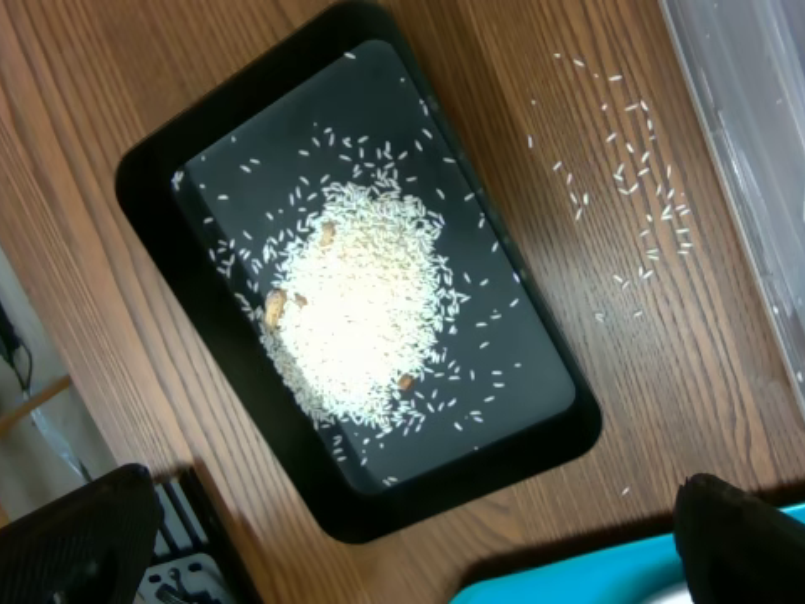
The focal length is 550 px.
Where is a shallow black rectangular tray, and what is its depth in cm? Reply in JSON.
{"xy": [374, 484], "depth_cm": 37.1}
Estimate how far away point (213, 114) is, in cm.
31.5
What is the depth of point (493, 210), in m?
0.318
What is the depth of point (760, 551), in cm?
7.3
